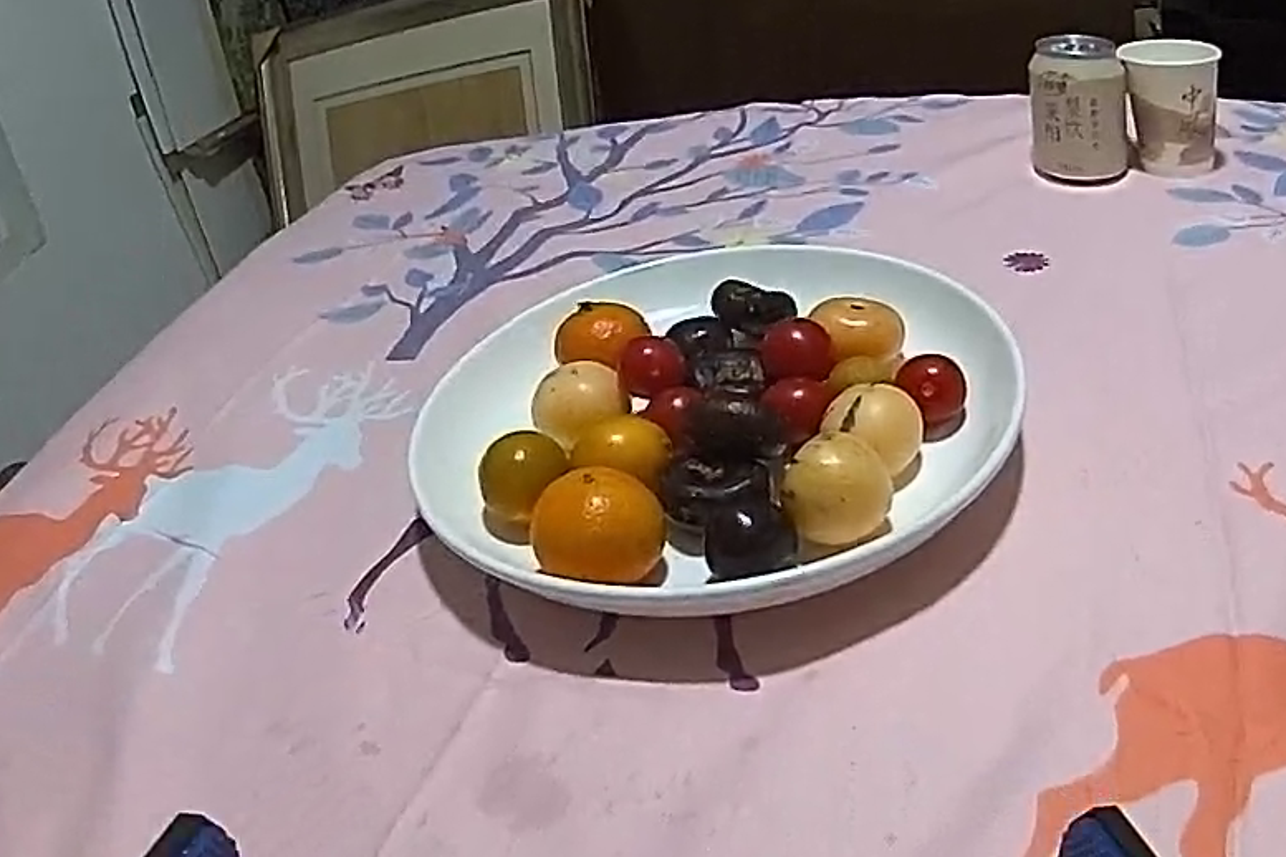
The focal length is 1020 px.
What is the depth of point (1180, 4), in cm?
111.1
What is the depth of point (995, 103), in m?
0.735
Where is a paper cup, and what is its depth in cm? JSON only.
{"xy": [1174, 75], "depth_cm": 54.2}
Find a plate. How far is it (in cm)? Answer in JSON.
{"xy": [484, 397], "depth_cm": 47.4}
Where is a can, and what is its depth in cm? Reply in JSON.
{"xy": [1081, 143], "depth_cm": 58.4}
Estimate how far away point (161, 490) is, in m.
0.505
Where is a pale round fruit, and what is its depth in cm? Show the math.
Position in the image: (833, 493)
Opposite edges: (790, 518), (882, 462)
Apparent size = sqrt((882 - 790)^2 + (518 - 462)^2) = 108 px
Real size: about 3.8 cm
Distance = focal length * real size / apparent size = 1020 * 3.8 / 108 = 35.9 cm
